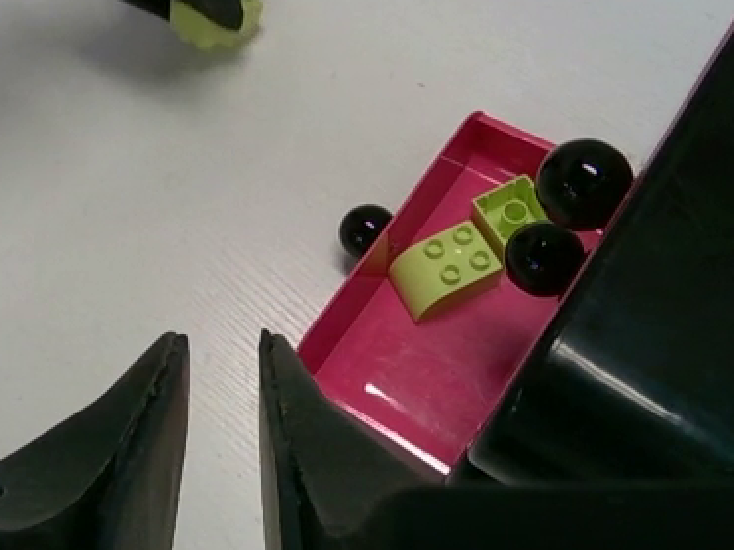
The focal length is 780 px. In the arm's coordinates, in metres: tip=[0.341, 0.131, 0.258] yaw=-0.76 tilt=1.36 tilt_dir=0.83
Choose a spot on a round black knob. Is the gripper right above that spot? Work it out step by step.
Round black knob: pixel (367, 220)
Spot straight below the gripper: (291, 534)
Offset right in the image ~ 0.042 m
Offset up in the image ~ 0.146 m
Image right, in the arm's axes = (cos(yaw), sin(yaw)) = (cos(-0.76), sin(-0.76)) = (0.725, -0.689)
Image up, in the arm's axes = (-sin(yaw), cos(yaw)) = (0.689, 0.725)
Move = offset right * image right + offset up * image up = 0.042 * (0.725, -0.689) + 0.146 * (0.689, 0.725) = (0.131, 0.077) m
Target = tip + move = (0.341, 0.131) + (0.131, 0.077) = (0.472, 0.208) m
Length of the move = sqrt(0.131**2 + 0.077**2) = 0.152 m
Lined up (within 0.02 m)? 0.152 >= 0.02, so no
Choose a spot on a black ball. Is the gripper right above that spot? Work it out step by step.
Black ball: pixel (586, 175)
Spot straight below the gripper: (291, 534)
Offset right in the image ~ 0.105 m
Offset up in the image ~ 0.087 m
Image right, in the arm's axes = (cos(yaw), sin(yaw)) = (cos(-0.76), sin(-0.76)) = (0.725, -0.689)
Image up, in the arm's axes = (-sin(yaw), cos(yaw)) = (0.689, 0.725)
Move = offset right * image right + offset up * image up = 0.105 * (0.725, -0.689) + 0.087 * (0.689, 0.725) = (0.136, -0.009) m
Target = tip + move = (0.341, 0.131) + (0.136, -0.009) = (0.477, 0.122) m
Length of the move = sqrt(0.136**2 + (-0.009)**2) = 0.136 m
Lined up (within 0.02 m)? 0.136 >= 0.02, so no
